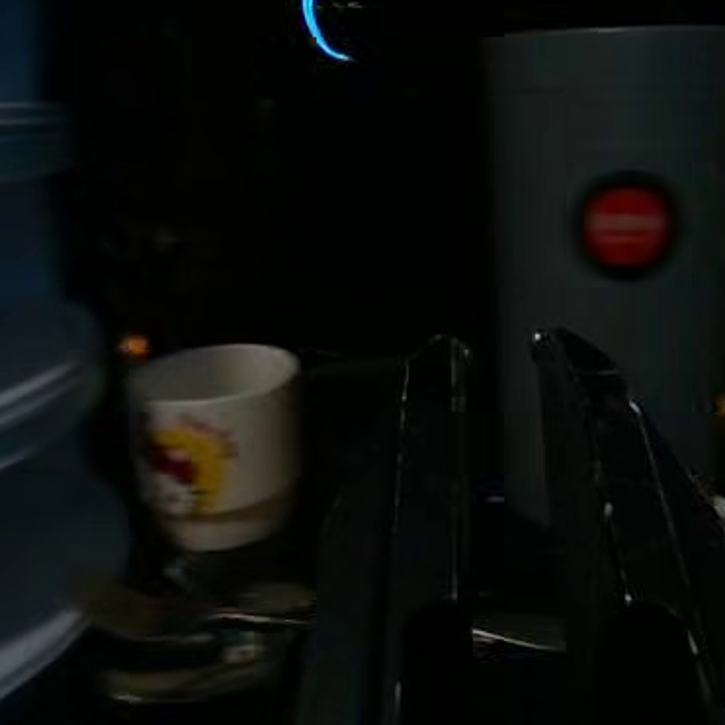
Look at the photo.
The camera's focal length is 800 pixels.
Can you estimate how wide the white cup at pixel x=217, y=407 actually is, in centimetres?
7.4 cm
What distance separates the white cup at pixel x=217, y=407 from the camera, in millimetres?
361 mm
